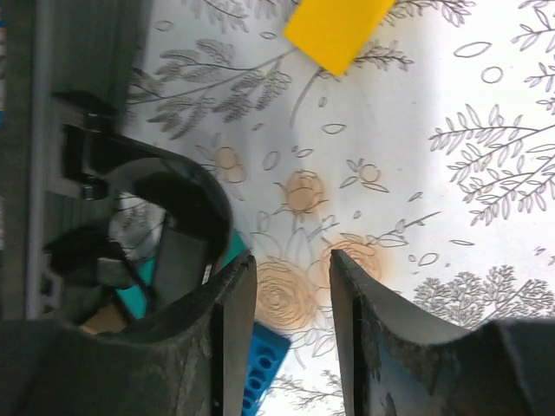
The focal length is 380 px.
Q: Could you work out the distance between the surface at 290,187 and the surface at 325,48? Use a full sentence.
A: A string stretched from the surface at 290,187 to the surface at 325,48 would measure 2.3 inches.
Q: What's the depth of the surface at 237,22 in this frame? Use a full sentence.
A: The distance from the camera to the surface at 237,22 is 5.9 inches.
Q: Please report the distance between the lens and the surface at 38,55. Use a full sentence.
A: The distance between the lens and the surface at 38,55 is 4.8 inches.
